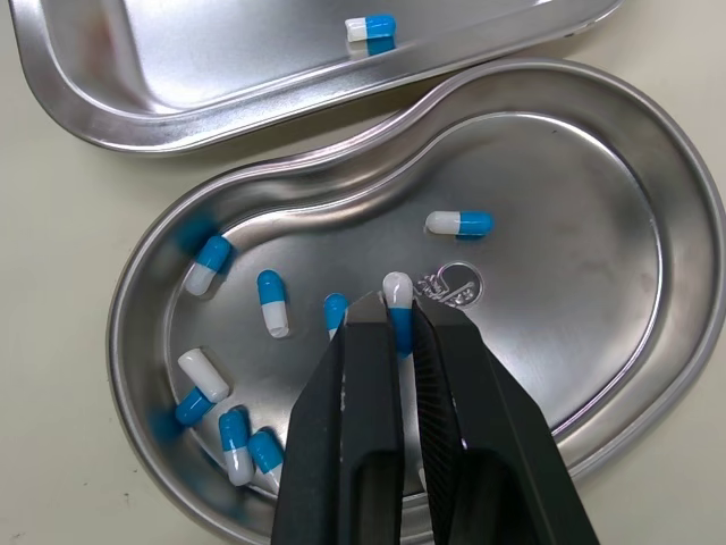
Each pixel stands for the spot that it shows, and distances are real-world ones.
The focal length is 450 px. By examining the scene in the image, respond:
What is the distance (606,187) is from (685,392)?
69 mm

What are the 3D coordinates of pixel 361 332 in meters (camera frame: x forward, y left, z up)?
(0.079, 0.000, -0.010)

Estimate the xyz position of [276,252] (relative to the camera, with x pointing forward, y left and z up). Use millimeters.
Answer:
(146, 27, 8)

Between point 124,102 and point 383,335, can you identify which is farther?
point 124,102

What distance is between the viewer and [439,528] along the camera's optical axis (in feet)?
0.238

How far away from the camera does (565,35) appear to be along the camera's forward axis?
13.6 cm

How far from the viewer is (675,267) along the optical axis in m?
0.136

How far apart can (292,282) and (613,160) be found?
0.382 feet

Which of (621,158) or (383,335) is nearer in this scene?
(383,335)

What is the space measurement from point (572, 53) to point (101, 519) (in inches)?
8.60

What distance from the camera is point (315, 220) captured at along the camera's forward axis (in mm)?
148

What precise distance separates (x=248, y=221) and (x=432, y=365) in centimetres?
9.0

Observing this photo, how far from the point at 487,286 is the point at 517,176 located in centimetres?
4.1

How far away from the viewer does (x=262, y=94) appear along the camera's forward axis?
0.134 m

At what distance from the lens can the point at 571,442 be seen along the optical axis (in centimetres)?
12.4

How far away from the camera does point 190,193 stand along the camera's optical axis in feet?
0.418

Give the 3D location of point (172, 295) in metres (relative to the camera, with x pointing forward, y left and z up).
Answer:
(0.140, 0.059, -0.006)

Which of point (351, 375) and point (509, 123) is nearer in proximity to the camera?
point (351, 375)

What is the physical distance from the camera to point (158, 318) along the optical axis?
0.444ft

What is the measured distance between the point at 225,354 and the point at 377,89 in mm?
96

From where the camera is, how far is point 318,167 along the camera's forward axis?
0.420 feet
